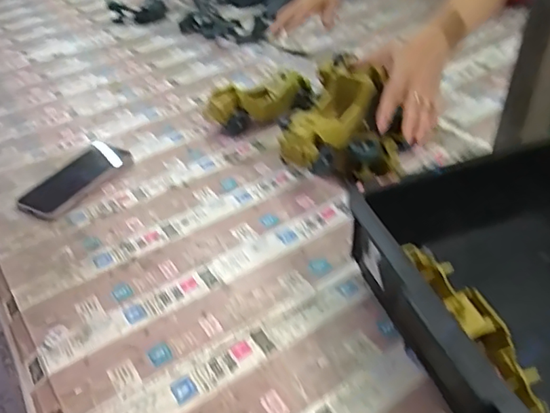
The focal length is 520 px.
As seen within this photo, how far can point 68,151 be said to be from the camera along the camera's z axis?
78.2cm

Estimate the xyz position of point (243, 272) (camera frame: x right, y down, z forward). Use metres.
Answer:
(-0.034, 0.070, 0.552)

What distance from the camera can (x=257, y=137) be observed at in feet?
2.54

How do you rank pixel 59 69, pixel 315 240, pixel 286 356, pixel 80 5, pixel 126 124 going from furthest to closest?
1. pixel 80 5
2. pixel 59 69
3. pixel 126 124
4. pixel 315 240
5. pixel 286 356

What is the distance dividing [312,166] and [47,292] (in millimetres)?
330

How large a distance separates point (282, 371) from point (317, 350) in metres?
0.04

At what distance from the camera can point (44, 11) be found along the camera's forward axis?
1330mm

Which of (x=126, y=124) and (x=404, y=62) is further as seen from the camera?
(x=126, y=124)

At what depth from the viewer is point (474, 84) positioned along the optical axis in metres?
0.85

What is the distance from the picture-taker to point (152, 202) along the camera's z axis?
0.66 meters

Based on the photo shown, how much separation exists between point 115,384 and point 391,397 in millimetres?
240

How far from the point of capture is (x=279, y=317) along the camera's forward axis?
1.653 feet

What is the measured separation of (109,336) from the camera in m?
0.49

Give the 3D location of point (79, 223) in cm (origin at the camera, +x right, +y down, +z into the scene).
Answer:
(-24.6, 2.1, 63.5)

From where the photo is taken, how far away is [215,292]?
0.53m

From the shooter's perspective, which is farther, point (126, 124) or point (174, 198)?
point (126, 124)

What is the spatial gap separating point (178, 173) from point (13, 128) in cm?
34.5

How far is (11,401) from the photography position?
3.981 ft

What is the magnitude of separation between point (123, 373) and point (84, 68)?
2.427 feet

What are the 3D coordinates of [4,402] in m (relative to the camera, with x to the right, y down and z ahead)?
(-0.653, 0.473, 1.209)

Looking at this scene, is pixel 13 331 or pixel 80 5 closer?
pixel 13 331

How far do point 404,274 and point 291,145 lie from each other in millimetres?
243

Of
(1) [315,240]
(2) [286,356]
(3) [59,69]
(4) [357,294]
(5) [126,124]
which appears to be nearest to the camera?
(2) [286,356]
